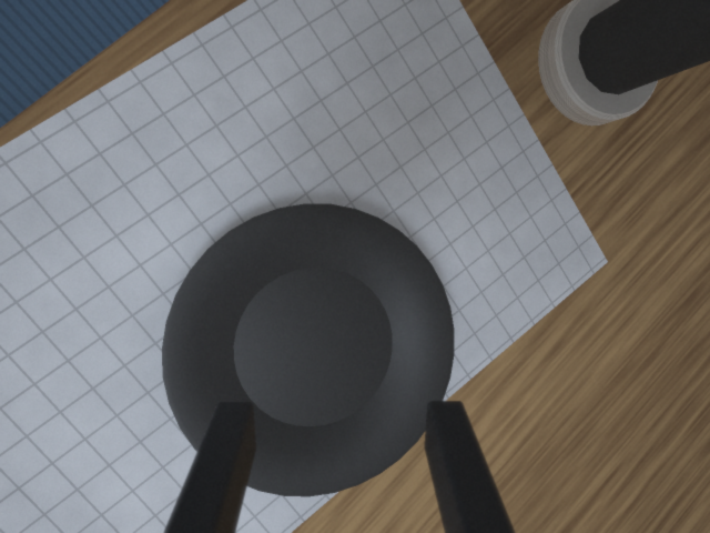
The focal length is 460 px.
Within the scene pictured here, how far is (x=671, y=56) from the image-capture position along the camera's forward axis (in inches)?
10.26

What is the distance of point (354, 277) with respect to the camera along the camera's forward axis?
0.296 m

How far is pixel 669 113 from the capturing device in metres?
0.358

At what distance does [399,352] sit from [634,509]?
0.247 m

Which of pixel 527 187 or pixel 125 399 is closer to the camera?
pixel 125 399

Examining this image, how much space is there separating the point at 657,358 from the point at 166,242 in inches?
14.81

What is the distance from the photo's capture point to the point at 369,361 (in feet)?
0.991

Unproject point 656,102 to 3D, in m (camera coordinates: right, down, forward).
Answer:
(0.232, -0.126, 0.355)

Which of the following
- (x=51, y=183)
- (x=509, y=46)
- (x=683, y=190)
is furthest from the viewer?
(x=683, y=190)

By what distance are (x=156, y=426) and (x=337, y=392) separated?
111mm

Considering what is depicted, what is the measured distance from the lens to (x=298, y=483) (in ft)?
0.927

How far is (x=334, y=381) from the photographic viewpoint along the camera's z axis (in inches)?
11.68

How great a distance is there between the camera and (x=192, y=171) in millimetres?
272

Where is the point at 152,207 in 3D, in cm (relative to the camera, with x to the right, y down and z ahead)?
(-11.8, -3.5, 26.8)

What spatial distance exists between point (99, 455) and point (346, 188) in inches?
8.55

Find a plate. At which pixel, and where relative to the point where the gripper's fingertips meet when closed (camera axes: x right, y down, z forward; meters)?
[312, 344], offset (-0.023, 0.007, 0.169)

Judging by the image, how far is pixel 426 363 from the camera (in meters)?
0.303

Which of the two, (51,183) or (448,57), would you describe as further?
(448,57)
